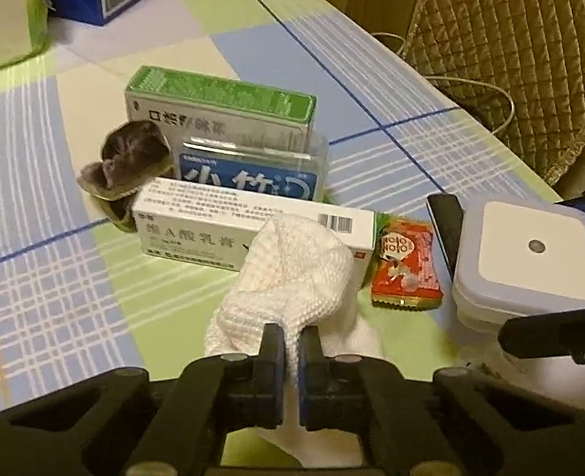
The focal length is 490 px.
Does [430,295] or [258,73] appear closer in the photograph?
[430,295]

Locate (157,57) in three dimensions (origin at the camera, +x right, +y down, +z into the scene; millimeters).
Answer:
(-119, -158, 395)

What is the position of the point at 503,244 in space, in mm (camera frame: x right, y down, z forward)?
(85, 3, 183)

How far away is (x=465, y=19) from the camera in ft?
2.54

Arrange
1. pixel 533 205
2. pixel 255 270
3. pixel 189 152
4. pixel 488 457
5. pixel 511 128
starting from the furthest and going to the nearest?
pixel 511 128 → pixel 189 152 → pixel 533 205 → pixel 255 270 → pixel 488 457

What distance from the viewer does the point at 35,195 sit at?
28.7 centimetres

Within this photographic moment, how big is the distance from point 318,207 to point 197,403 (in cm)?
18.3

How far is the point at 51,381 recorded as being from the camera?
0.714 ft

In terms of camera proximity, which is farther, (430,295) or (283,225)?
(430,295)

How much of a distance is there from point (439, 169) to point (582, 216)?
0.16 m

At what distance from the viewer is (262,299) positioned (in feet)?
0.50

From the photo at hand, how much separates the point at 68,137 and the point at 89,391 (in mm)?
288

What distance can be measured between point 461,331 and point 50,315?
22.8 centimetres

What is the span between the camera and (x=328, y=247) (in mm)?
167

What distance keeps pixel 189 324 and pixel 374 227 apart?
0.11 metres

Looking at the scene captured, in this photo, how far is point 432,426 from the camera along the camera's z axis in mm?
73

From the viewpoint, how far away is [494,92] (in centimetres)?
78.0

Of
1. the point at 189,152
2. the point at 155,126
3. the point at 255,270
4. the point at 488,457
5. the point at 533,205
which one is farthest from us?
the point at 155,126

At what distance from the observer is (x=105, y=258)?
267 millimetres

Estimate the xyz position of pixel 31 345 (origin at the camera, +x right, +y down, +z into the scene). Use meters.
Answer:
(-0.138, 0.058, 0.228)

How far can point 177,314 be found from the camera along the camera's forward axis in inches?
9.89

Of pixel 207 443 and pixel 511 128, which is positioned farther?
pixel 511 128

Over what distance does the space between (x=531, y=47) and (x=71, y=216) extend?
0.73m
